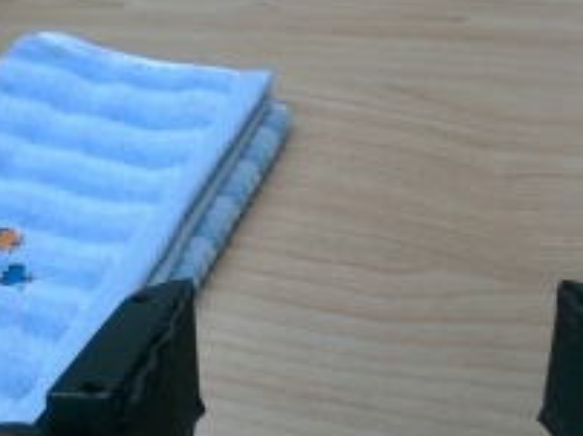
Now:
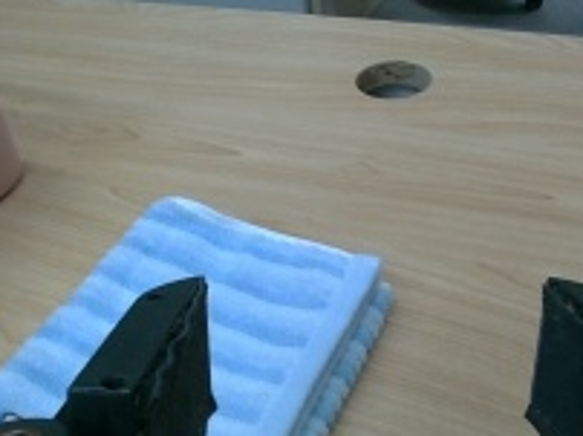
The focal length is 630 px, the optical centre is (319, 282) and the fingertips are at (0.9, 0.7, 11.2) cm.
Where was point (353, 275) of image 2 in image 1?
[240, 90]
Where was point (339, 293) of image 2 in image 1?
[224, 108]
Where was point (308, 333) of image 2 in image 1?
[189, 150]
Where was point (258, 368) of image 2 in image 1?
[134, 191]
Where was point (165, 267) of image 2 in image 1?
[30, 104]
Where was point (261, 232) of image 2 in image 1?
[138, 61]
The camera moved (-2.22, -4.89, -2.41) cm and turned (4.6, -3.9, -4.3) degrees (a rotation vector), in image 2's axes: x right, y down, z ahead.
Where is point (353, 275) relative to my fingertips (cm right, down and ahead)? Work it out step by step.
Same point in image 1: (240, 90)
Lens distortion: small
With the camera's turn undone = (240, 90) rotated by (-4.6, 3.9, 4.3) degrees = (297, 141)
Shift in y = 141 - 275 = -134 px
Pixels from centre = 141 - 282 = -141 px
Depth = (focal length × move down - pixels from centre × move ahead) / shift = (630 × (-4.89) - (-141) × (-2.41)) / (-134) = (-3080.7 - 339.81) / (-134) = -3420.51 / (-134) = 25.5 cm
Right of the camera = (x - centre x) × depth / focal length = (353 - 319) × 25.5 / 630 = 1.4 cm
Down from the camera = (y - centre y) × depth / focal length = (275 - 282) × 25.5 / 630 = -0.3 cm
Offset = (right, down, depth) - fingertips = (1.4, -0.3, 25.5) - (0.9, 0.7, 11.2) = (0.5, -1.0, 14.3) cm
Between the fingers? no
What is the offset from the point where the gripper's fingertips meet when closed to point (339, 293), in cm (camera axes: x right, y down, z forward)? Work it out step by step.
Same point in image 1: (224, 108)
Lens distortion: small
With the camera's turn undone = (224, 108) rotated by (-4.6, 3.9, 4.3) degrees = (280, 158)
Shift in y = 158 - 293 = -135 px
Pixels from centre = 158 - 282 = -124 px
Depth = (focal length × move down - pixels from centre × move ahead) / shift = (630 × (-4.89) - (-124) × (-2.41)) / (-135) = (-3080.7 - 298.84) / (-135) = -3379.54 / (-135) = 25.0 cm
Right of the camera = (x - centre x) × depth / focal length = (339 - 319) × 25.0 / 630 = 0.8 cm
Down from the camera = (y - centre y) × depth / focal length = (293 - 282) × 25.0 / 630 = 0.4 cm
Offset = (right, down, depth) - fingertips = (0.8, 0.4, 25.0) - (0.9, 0.7, 11.2) = (-0.1, -0.3, 13.8) cm
Between the fingers? no
